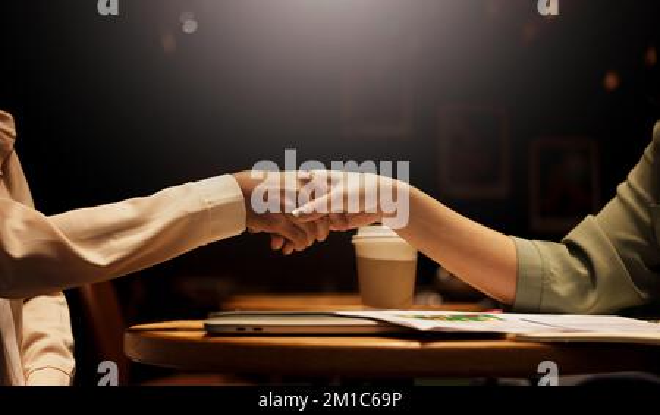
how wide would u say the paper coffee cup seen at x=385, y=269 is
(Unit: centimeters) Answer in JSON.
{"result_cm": 8.8}

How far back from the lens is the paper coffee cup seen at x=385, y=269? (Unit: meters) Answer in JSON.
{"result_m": 1.612}

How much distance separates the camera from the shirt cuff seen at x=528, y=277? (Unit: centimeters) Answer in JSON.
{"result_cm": 147.2}

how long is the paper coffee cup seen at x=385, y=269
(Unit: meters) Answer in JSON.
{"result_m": 0.126}

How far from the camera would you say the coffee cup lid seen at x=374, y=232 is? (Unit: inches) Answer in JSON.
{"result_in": 63.8}

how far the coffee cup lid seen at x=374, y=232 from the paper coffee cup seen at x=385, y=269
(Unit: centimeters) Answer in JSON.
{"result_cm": 5.7}

